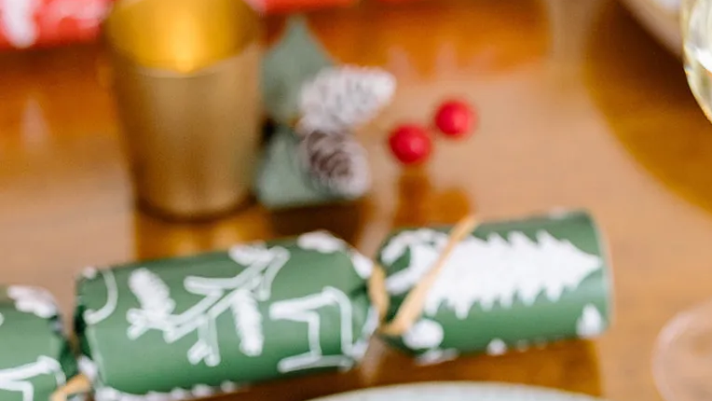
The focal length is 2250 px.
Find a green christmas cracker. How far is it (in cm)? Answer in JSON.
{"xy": [223, 320], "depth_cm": 70.1}
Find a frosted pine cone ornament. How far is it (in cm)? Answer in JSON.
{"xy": [345, 98], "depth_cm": 77.8}
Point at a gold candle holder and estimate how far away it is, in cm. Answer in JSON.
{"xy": [188, 93], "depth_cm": 73.8}
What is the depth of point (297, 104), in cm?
79.3
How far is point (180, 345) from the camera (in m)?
0.697
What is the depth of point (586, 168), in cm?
81.1
